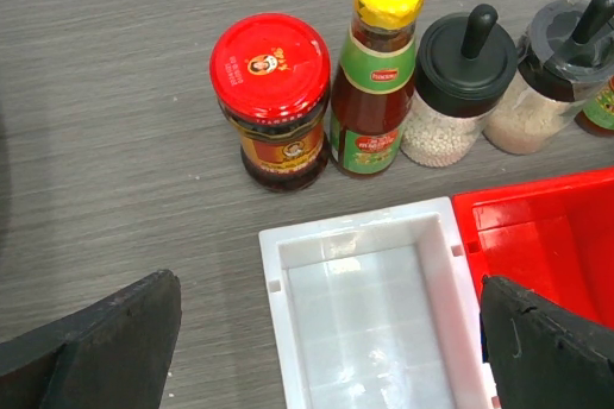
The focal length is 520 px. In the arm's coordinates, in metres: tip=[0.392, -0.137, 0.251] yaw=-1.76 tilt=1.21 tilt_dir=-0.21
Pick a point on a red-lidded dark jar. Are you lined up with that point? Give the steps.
Red-lidded dark jar: pixel (269, 65)
Going straight down, the gripper lands at: (323, 351)
Error right in the picture ≈ -0.031 m
Error up in the picture ≈ 0.138 m
Picture right, in the arm's axes = (cos(yaw), sin(yaw)) = (cos(-1.76), sin(-1.76)) = (-0.188, -0.982)
Picture up, in the arm's axes = (-sin(yaw), cos(yaw)) = (0.982, -0.188)
Move = error right × picture right + error up × picture up = -0.031 × (-0.188, -0.982) + 0.138 × (0.982, -0.188) = (0.141, 0.004) m
Goal = tip + move = (0.392, -0.137) + (0.141, 0.004) = (0.533, -0.133) m
Distance to move = √(0.141² + 0.004²) = 0.141 m
Lined up (within 0.02 m)? 0.141 ≥ 0.02, so no
